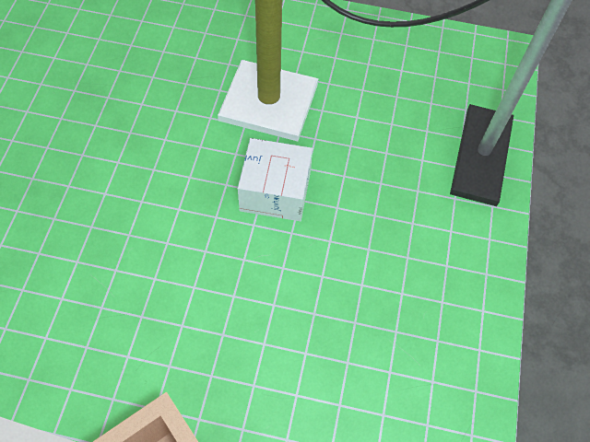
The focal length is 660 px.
Could you check which is nearer to the camera, the spot at (x=499, y=93) or the spot at (x=286, y=199)?
spot at (x=286, y=199)
Report the depth value at the box @ (x=275, y=180). (in centimeters) Just the number.
68.1
Tell me the distance between the camera and the spot at (x=41, y=67). (in centimeters) Just the number.
80.2
How far off is the spot at (x=540, y=427) from the box @ (x=275, y=180) (centimeters)? Just the number.
89.5
Is it the case that the spot at (x=327, y=105) lies farther from the camera than the spot at (x=540, y=427)?
no
Work out how far the spot at (x=499, y=93) is from the spot at (x=83, y=7). (in centimeters) Just the number.
53.6
